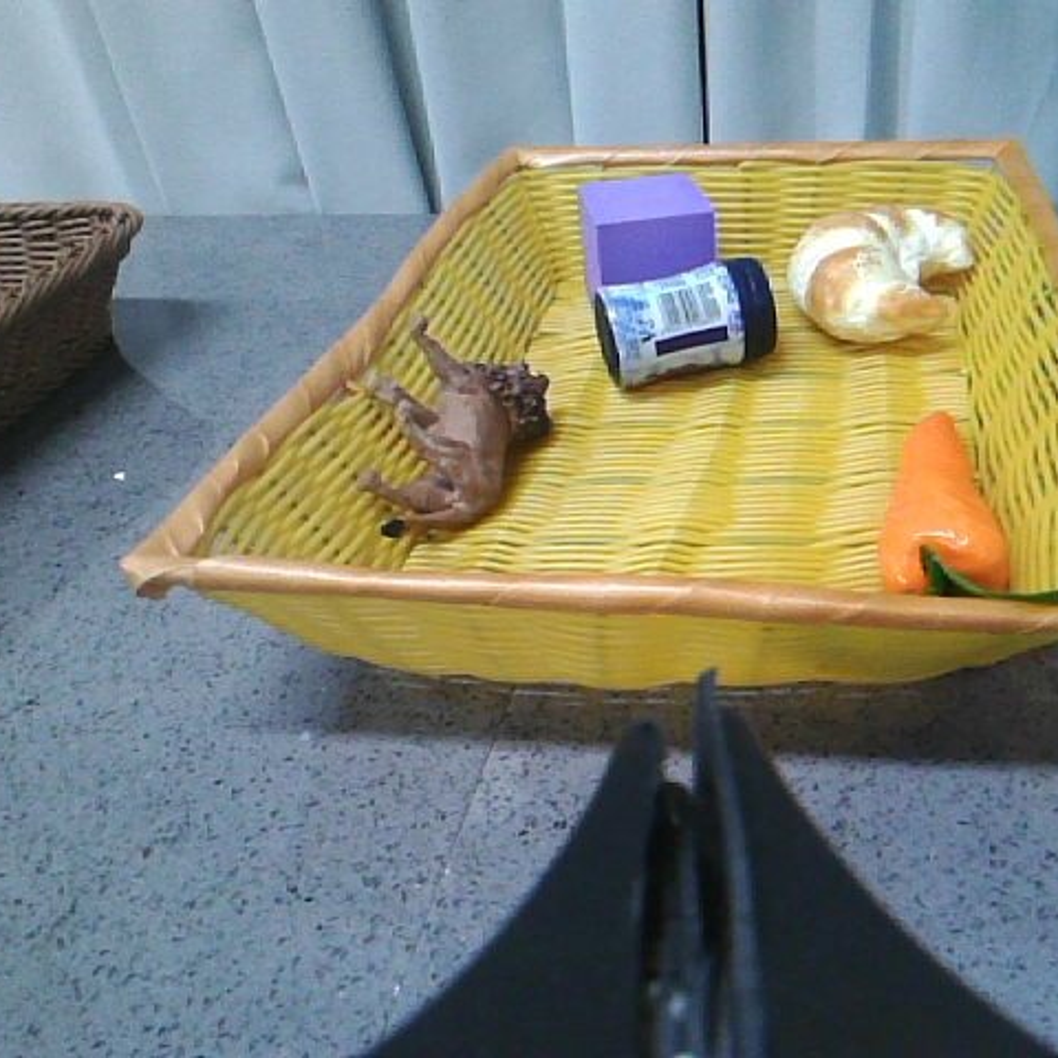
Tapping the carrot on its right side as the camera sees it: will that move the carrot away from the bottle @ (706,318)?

No.

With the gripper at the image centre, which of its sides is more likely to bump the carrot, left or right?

Right.

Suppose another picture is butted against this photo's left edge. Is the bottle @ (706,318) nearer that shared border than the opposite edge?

No.

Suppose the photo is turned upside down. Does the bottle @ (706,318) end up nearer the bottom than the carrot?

Yes.

